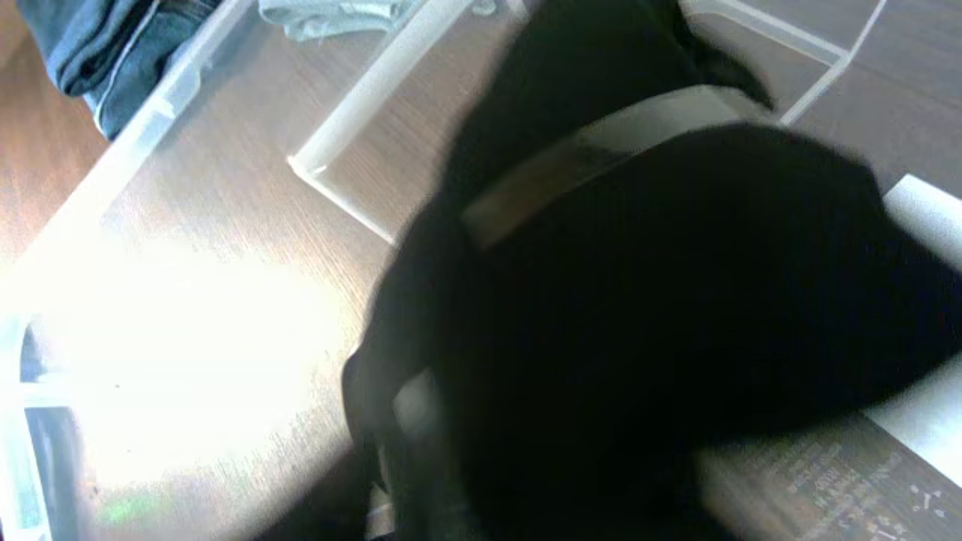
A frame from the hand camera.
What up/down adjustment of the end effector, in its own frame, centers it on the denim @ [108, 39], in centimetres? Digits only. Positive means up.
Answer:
7.7
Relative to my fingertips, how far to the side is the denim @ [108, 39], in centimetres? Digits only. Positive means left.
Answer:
26.4
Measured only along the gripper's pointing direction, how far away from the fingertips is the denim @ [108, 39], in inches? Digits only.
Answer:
12.1
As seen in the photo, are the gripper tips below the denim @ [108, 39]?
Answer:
yes
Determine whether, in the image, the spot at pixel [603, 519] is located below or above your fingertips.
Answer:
below
